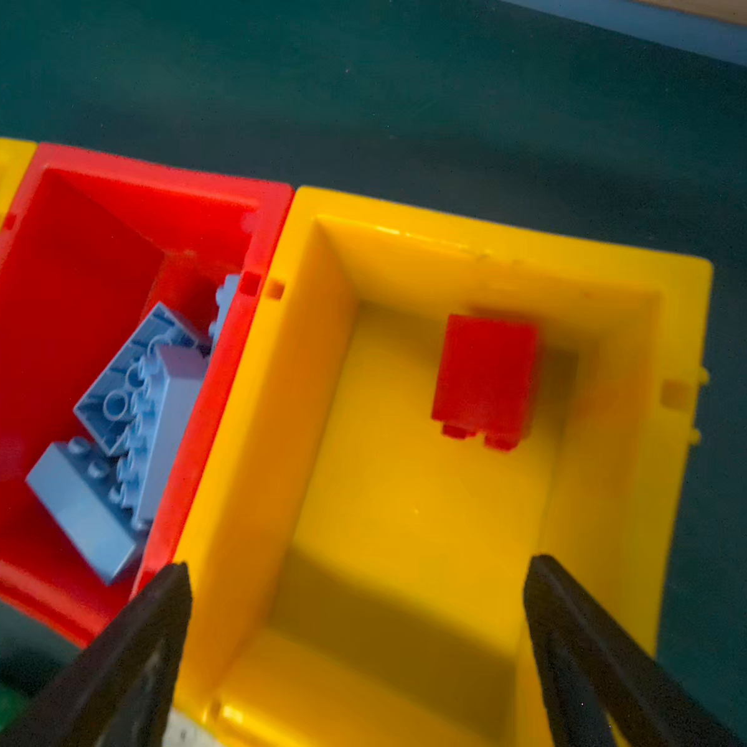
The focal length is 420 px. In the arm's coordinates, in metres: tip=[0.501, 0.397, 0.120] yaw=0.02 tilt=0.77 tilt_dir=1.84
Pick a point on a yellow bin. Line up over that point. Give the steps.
Yellow bin: at (362, 535)
Going straight down, the gripper lands at: (385, 534)
Offset right in the picture ≈ -0.010 m
Offset up in the picture ≈ -0.001 m
Picture right, in the arm's axes = (cos(yaw), sin(yaw)) = (cos(0.02), sin(0.02)) = (1.000, 0.020)
Picture up, in the arm's axes = (-sin(yaw), cos(yaw)) = (-0.020, 1.000)
Move = offset right × picture right + offset up × picture up = -0.010 × (1.000, 0.020) + (-0.001) × (-0.020, 1.000) = (-0.010, -0.001) m
Goal = tip + move = (0.501, 0.397) + (-0.010, -0.001) = (0.491, 0.396) m
Length of the move = √((-0.010)² + (-0.001)²) = 0.010 m
Lined up before the move (within 0.02 m)? 0.010 < 0.02, so yes
